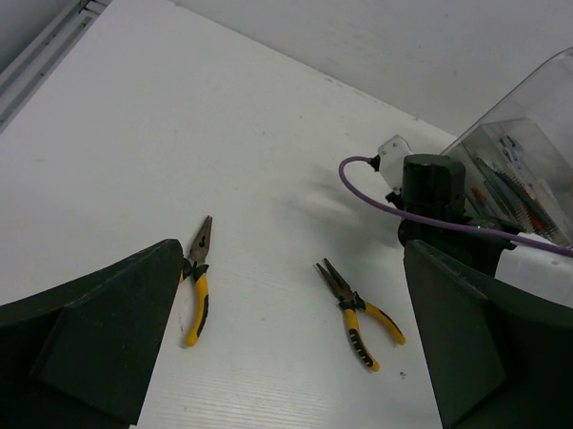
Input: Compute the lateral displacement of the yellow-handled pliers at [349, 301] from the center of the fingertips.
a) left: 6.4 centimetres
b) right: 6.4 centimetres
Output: b)
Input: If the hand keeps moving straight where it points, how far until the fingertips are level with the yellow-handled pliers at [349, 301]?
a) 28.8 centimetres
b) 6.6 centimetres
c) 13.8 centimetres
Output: c)
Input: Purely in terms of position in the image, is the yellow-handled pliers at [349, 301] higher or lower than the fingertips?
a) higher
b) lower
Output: b)
